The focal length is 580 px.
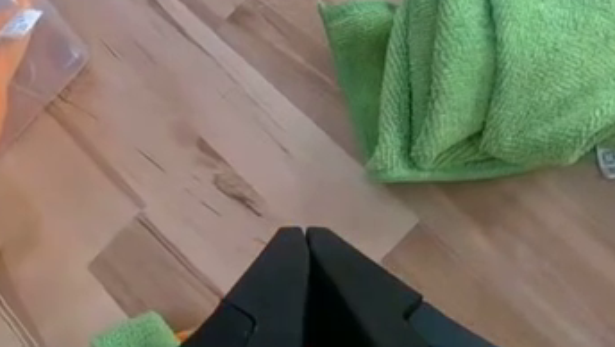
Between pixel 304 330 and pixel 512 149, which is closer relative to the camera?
pixel 304 330

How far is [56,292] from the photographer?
289 mm

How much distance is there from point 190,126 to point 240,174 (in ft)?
0.12

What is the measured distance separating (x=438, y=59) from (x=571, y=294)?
0.390ft

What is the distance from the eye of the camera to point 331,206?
0.28 meters

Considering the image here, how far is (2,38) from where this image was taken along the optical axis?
0.908 ft

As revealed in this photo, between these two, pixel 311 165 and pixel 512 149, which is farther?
pixel 311 165

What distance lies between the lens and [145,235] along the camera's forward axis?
290 mm

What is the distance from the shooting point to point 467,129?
0.788 feet

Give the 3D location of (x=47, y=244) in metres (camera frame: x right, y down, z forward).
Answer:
(-0.137, 0.037, 0.295)

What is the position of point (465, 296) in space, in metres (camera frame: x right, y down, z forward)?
(0.070, 0.054, 0.269)

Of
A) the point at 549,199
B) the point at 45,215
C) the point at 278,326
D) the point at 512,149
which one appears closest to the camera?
the point at 278,326

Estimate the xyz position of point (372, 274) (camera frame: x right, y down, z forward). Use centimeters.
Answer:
(0.9, 1.4, 8.5)

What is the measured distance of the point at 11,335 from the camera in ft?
0.94

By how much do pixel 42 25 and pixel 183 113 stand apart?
10.0 cm

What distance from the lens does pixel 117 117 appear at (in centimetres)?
30.4

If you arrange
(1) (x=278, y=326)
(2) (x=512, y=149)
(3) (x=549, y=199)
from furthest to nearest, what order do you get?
(3) (x=549, y=199) > (2) (x=512, y=149) > (1) (x=278, y=326)

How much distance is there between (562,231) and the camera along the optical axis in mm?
269

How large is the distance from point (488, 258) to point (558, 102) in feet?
0.25

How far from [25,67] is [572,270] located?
28.8 centimetres

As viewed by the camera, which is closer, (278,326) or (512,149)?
(278,326)

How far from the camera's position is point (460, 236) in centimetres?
27.4

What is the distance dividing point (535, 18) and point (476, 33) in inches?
0.90
